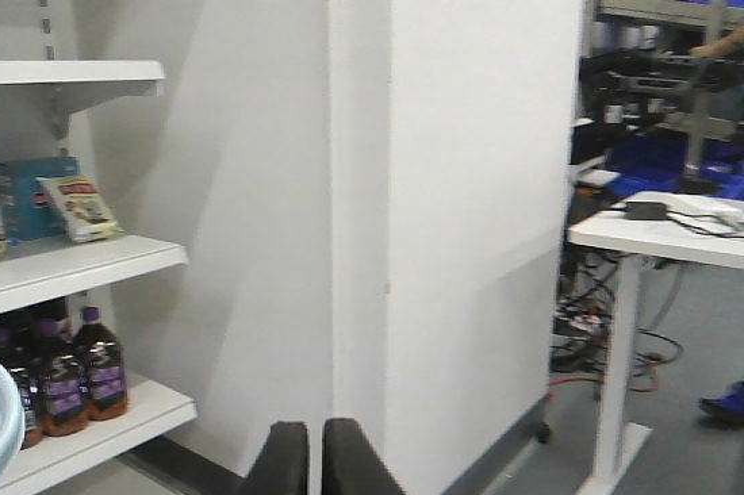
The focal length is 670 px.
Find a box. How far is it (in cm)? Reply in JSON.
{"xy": [27, 215], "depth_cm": 127.2}
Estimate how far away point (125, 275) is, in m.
1.157
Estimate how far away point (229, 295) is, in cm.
142.6
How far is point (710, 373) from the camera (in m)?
2.395
